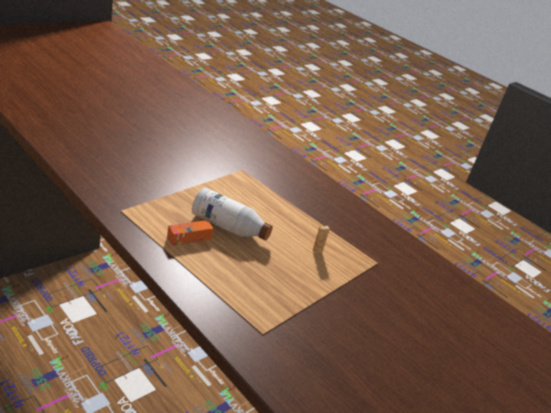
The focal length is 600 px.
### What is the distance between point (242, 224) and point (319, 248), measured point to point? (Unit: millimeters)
147 millimetres

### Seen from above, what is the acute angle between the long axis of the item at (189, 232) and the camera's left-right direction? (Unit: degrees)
29°

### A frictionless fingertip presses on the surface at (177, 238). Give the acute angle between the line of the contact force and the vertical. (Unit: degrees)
89°

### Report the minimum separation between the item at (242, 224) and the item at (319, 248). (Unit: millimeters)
80 millimetres

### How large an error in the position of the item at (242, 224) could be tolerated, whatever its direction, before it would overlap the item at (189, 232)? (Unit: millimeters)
11 millimetres

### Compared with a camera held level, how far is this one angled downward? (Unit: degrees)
33°

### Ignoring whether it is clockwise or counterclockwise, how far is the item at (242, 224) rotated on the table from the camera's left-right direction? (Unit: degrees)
27°

